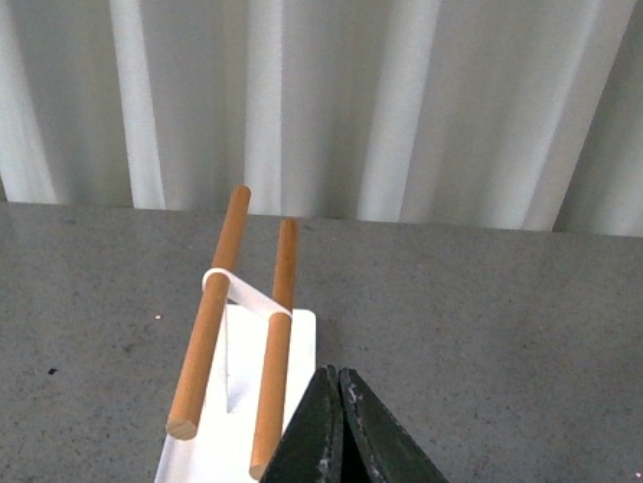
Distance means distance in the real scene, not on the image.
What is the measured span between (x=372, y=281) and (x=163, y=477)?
308 mm

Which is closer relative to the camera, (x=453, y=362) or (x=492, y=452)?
(x=492, y=452)

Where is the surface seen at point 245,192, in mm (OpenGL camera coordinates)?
(-58, 37, -436)

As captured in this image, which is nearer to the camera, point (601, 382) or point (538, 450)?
point (538, 450)

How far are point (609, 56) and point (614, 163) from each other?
5.52 inches

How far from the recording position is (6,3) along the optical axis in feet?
1.819

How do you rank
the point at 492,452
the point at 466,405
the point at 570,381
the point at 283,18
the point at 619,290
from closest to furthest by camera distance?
the point at 492,452
the point at 466,405
the point at 570,381
the point at 283,18
the point at 619,290

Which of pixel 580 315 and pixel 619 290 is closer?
pixel 580 315

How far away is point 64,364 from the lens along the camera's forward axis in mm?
460

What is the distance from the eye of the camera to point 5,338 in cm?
47.9

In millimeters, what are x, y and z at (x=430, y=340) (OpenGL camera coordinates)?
(99, -91, -533)

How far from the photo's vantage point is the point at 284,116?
2.025 ft

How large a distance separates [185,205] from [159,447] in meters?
0.360

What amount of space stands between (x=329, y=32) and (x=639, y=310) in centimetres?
42.4

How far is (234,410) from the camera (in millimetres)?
430

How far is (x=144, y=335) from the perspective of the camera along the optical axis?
1.638 feet

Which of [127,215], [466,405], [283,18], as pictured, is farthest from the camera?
[127,215]

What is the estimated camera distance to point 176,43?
0.593m

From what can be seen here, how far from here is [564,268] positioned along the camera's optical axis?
667 millimetres

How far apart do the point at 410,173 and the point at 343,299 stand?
180 millimetres

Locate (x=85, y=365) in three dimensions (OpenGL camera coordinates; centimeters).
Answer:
(-19.6, -10.3, -46.1)

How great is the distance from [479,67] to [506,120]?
0.074 metres

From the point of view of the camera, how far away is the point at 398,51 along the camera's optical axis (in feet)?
1.966
